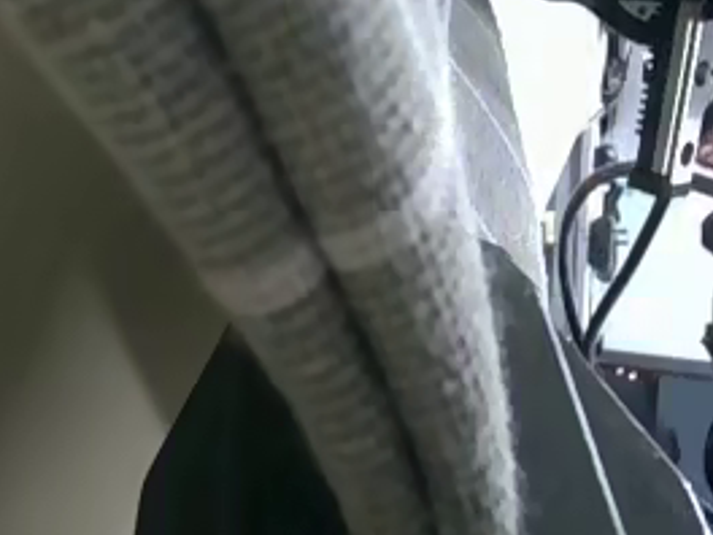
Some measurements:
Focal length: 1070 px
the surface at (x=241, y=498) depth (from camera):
2.5 inches
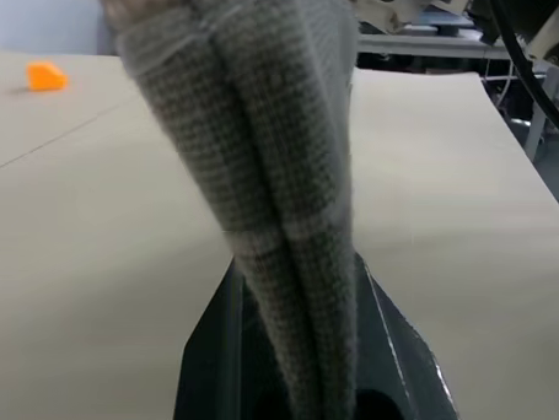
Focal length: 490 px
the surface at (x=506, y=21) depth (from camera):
9.3 inches
